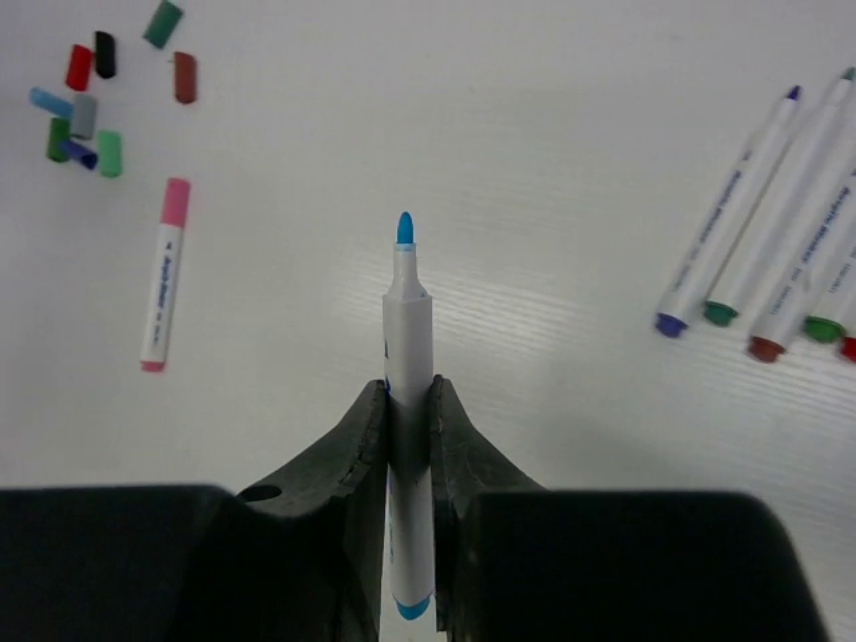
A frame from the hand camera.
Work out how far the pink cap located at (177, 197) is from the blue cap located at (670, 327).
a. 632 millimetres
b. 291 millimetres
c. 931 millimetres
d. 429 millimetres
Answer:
b. 291 millimetres
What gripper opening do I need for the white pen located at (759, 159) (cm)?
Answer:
1.4 centimetres
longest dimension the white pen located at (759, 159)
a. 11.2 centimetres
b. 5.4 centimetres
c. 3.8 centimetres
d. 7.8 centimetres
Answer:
a. 11.2 centimetres
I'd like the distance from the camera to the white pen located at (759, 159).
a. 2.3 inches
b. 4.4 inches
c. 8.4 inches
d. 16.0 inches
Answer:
c. 8.4 inches
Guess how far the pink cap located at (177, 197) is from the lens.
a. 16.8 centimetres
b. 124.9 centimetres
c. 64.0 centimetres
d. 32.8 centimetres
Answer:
d. 32.8 centimetres
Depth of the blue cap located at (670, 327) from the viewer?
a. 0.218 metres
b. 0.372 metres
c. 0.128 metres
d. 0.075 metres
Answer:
a. 0.218 metres
